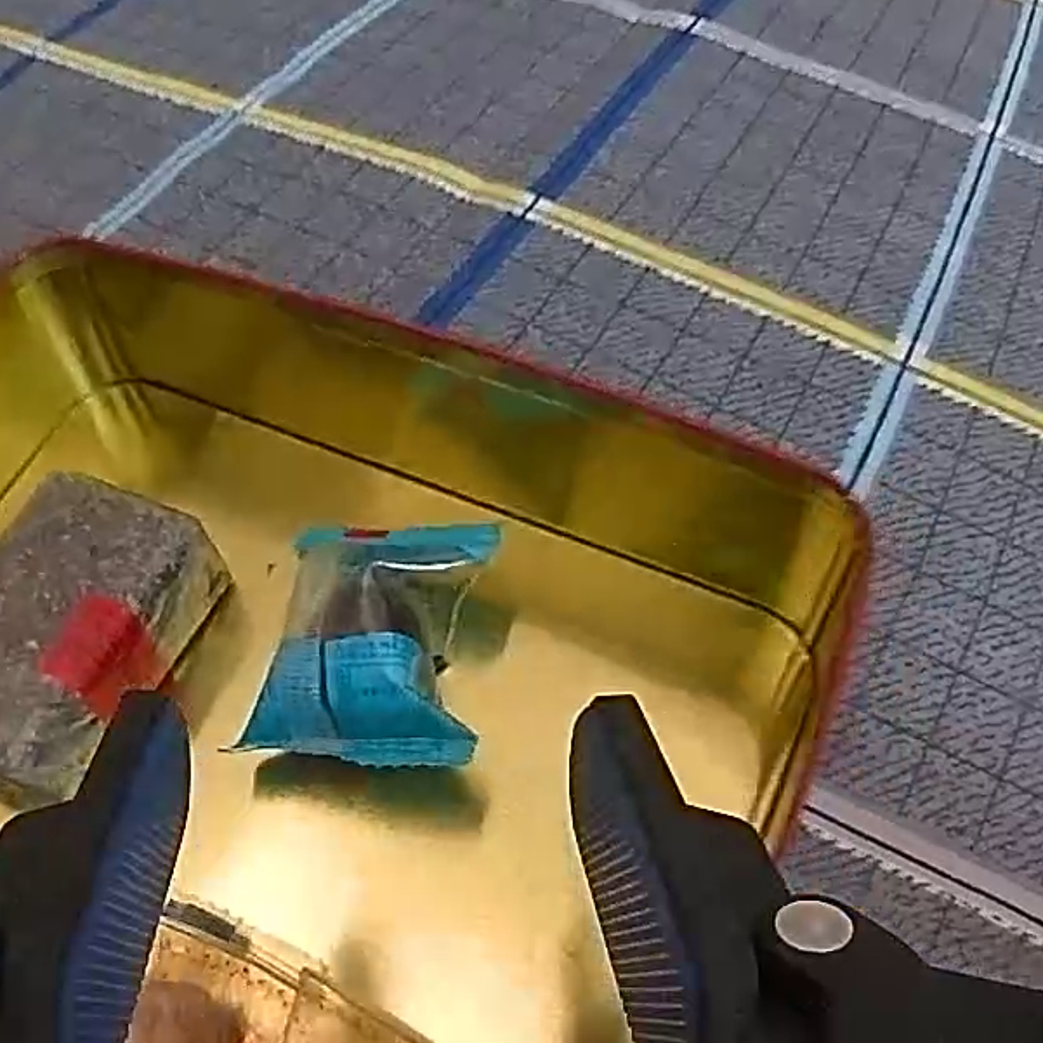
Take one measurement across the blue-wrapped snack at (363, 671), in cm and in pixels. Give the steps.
Physical size ≈ 4.0 cm
Opposite edges: (353, 760), (379, 531)
Apparent size = √((379 − 353)² + (760 − 531)²) = 230 px
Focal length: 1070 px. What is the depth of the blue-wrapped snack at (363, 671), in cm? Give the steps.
Depth = focal length × physical size ÷ apparent size = 1070 × 4.0 ÷ 230 = 18.6 cm
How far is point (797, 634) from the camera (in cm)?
18.8
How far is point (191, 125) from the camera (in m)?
0.321
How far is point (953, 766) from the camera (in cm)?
17.1
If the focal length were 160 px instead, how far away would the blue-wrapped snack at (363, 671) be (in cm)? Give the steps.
Depth = focal length × physical size ÷ apparent size = 160 × 4.0 ÷ 230 = 2.8 cm
